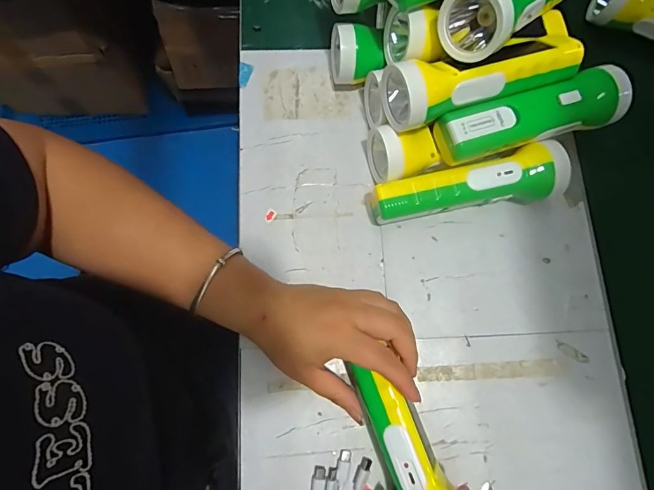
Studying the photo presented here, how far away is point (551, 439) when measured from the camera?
33.5 cm

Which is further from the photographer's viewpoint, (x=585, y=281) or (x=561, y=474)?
(x=585, y=281)

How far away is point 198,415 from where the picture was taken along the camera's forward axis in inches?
11.84

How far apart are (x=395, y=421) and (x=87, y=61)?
1058mm

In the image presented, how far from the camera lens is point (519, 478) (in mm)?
327

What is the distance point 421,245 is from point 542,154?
127 mm

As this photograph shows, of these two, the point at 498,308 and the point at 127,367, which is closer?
the point at 127,367

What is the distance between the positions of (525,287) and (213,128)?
1.009 meters

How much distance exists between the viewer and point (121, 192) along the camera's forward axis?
30.5cm

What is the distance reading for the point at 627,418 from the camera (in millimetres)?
347

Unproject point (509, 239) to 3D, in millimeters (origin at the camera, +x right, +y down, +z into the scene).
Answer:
(173, -5, 378)

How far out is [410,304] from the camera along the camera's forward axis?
357mm

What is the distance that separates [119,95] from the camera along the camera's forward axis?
1.074 meters

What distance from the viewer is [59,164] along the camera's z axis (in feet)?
0.917

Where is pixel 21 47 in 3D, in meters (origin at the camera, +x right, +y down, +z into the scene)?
(-0.661, -0.426, 0.863)

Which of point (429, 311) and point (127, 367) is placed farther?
point (429, 311)

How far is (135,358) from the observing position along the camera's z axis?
0.291 m

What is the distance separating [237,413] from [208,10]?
2.422 feet

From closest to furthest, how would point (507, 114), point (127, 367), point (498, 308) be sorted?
point (127, 367) < point (507, 114) < point (498, 308)

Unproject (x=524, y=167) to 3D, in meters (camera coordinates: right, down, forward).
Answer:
(0.169, -0.066, 0.342)

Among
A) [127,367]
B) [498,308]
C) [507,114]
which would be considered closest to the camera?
[127,367]

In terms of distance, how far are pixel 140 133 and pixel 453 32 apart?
1077 millimetres

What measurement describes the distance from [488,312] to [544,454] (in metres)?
0.122
